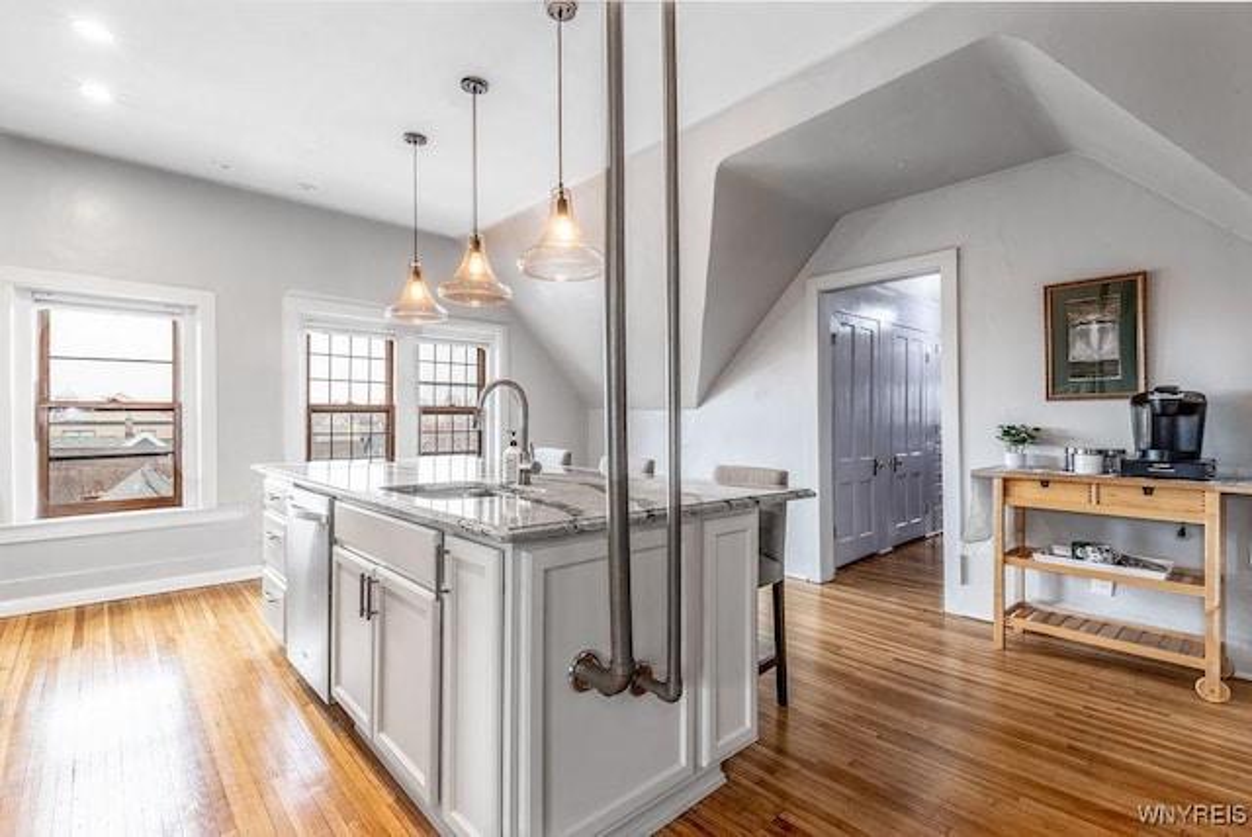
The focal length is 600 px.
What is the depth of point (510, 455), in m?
2.38
